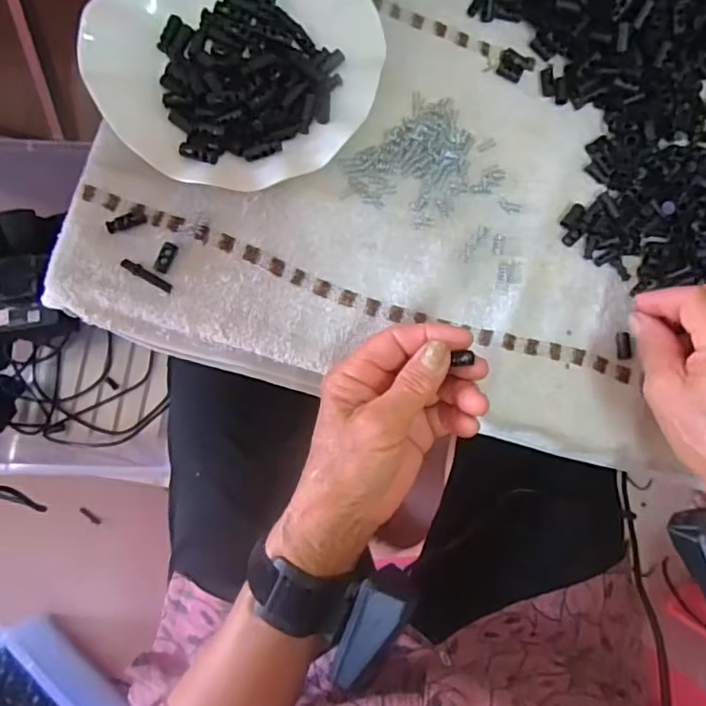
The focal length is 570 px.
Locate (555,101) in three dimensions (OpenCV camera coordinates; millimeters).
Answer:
(146, -181, 403)

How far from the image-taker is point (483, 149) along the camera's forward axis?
0.396 meters

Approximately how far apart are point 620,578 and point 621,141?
345 mm

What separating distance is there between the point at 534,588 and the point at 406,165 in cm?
33.5

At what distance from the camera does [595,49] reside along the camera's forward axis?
15.00 inches

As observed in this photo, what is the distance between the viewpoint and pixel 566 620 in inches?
17.66

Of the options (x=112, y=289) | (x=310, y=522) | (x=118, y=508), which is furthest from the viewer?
(x=118, y=508)

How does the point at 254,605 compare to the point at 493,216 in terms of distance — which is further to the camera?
the point at 493,216

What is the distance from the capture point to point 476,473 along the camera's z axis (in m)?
0.496

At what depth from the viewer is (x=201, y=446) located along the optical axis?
420mm

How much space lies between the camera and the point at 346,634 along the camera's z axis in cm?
33.0

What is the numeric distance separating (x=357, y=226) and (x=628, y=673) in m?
0.410

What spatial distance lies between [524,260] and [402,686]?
0.954 ft

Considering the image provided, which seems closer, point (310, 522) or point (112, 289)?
point (310, 522)

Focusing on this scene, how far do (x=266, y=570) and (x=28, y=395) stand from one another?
0.444m

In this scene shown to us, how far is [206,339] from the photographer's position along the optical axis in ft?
1.278

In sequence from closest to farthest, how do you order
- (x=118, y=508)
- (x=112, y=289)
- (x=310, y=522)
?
(x=310, y=522)
(x=112, y=289)
(x=118, y=508)

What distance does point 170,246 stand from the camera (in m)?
0.375

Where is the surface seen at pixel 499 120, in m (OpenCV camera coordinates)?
(0.104, -0.164, 0.399)

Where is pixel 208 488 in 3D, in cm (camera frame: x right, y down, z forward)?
(-10.4, 9.7, 42.0)

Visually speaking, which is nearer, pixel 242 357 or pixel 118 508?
pixel 242 357

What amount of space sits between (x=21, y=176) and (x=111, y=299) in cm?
40.5

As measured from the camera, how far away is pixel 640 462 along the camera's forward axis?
0.392 meters
